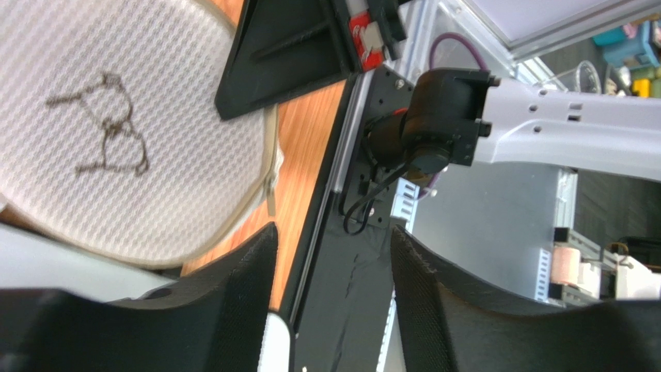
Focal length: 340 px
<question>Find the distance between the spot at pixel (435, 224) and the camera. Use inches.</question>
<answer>18.4 in</answer>
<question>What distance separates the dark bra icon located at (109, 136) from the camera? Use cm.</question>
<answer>19.5 cm</answer>
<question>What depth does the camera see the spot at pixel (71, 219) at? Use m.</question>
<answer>0.206 m</answer>
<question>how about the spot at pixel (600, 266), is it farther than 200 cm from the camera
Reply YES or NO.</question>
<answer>NO</answer>
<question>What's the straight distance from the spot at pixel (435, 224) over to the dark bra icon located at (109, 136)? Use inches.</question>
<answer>15.5 in</answer>
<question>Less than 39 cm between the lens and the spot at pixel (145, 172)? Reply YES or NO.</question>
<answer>YES</answer>
